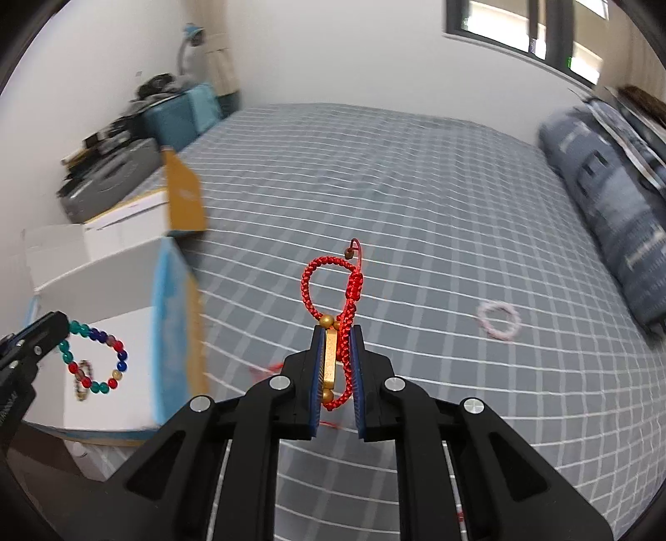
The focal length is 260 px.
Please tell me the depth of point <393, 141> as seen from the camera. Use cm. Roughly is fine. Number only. 76
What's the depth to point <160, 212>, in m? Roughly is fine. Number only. 0.44
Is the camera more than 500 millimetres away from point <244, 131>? yes
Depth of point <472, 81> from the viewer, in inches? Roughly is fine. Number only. 27
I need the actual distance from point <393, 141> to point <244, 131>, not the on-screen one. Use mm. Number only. 575
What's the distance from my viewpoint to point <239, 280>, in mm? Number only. 373
